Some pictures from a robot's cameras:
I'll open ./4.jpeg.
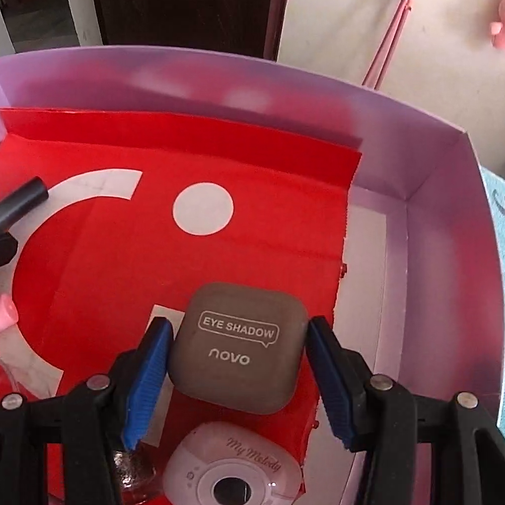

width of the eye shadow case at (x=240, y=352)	2 inches
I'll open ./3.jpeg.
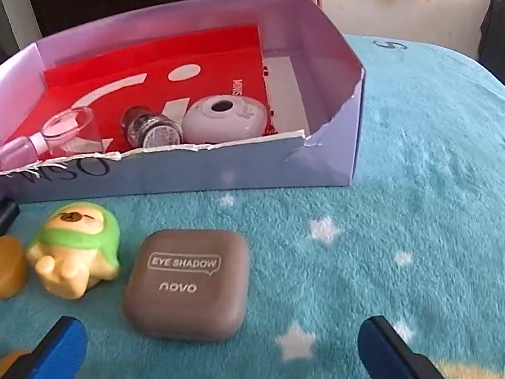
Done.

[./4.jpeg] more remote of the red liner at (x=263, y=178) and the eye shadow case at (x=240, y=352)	The red liner
